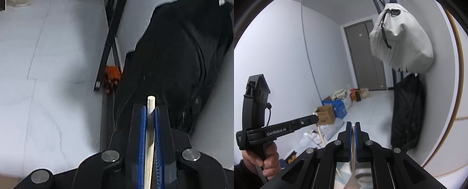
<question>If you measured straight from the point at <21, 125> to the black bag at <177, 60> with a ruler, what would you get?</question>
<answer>78.6 cm.</answer>
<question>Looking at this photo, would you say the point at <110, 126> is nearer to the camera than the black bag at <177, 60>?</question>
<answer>No.</answer>
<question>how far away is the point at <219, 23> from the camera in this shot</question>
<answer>40.9 cm.</answer>
